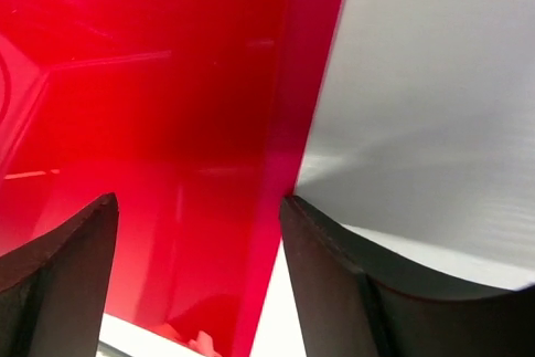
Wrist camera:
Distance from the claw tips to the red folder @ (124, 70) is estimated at two inches.
